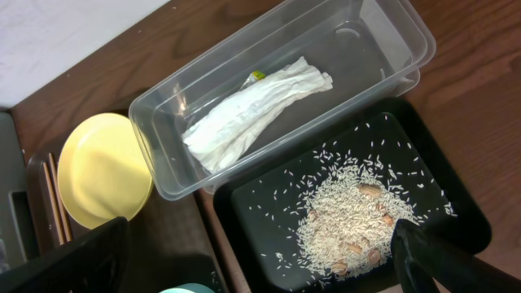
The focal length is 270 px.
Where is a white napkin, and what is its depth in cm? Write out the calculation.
Location: (220, 137)
Edges: (195, 156), (313, 66)
Apparent size = √((313 - 195)² + (156 - 66)²) = 148 px
True size ≈ 19.5 cm
Distance from the camera = focal length × true size / apparent size = 270 × 19.5 / 148 = 35.6 cm
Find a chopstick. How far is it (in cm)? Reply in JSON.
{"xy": [63, 215], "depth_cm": 44.7}
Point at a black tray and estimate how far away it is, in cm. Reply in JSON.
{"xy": [257, 233], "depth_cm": 36.5}
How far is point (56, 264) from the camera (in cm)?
6.5
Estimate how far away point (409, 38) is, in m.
0.261
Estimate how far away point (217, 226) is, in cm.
37.9
